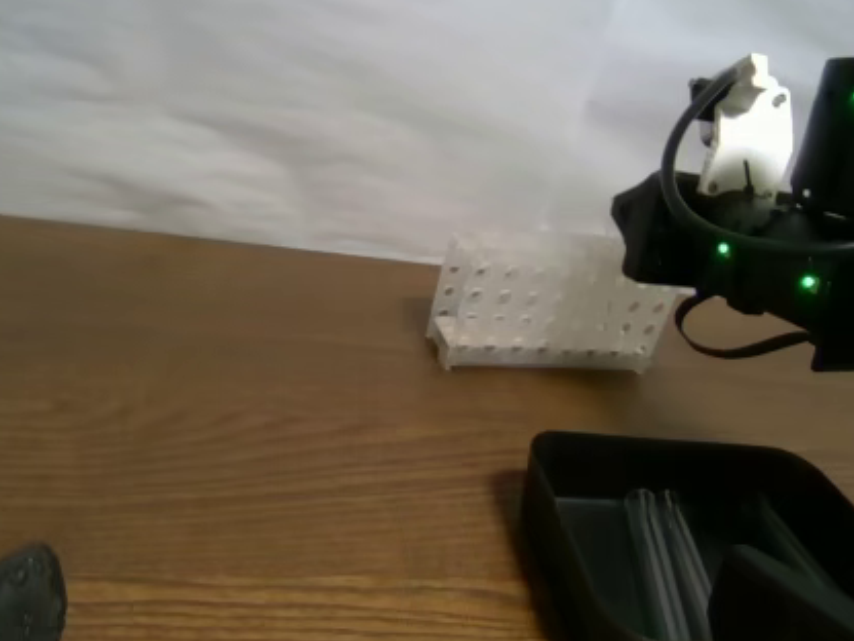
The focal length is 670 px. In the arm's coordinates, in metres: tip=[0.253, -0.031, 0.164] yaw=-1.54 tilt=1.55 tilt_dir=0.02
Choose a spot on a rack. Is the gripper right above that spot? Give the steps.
Rack: pixel (551, 309)
Going straight down, the gripper lands: below the picture
Offset right in the picture ≈ 0.127 m
Offset up in the picture ≈ 0.387 m
Picture right, in the arm's axes = (cos(yaw), sin(yaw)) = (cos(-1.54), sin(-1.54)) = (0.031, -1.000)
Picture up, in the arm's axes = (-sin(yaw), cos(yaw)) = (1.000, 0.031)
Move = offset right × picture right + offset up × picture up = 0.127 × (0.031, -1.000) + 0.387 × (1.000, 0.031) = (0.391, -0.115) m
Target = tip + move = (0.253, -0.031) + (0.391, -0.115) = (0.644, -0.146) m
Distance to move = √(0.391² + (-0.115)²) = 0.408 m
Lined up (within 0.02 m)? 0.408 ≥ 0.02, so no
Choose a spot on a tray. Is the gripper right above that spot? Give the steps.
Tray: pixel (561, 568)
Going straight down, the gripper lands: below the picture
Offset right in the picture ≈ 0.108 m
Offset up in the picture ≈ 0.170 m
Picture right, in the arm's axes = (cos(yaw), sin(yaw)) = (cos(-1.54), sin(-1.54)) = (0.031, -1.000)
Picture up, in the arm's axes = (-sin(yaw), cos(yaw)) = (1.000, 0.031)
Move = offset right × picture right + offset up × picture up = 0.108 × (0.031, -1.000) + 0.170 × (1.000, 0.031) = (0.173, -0.103) m
Target = tip + move = (0.253, -0.031) + (0.173, -0.103) = (0.426, -0.134) m
Distance to move = √(0.173² + (-0.103)²) = 0.201 m
Lined up (within 0.02 m)? 0.201 ≥ 0.02, so no
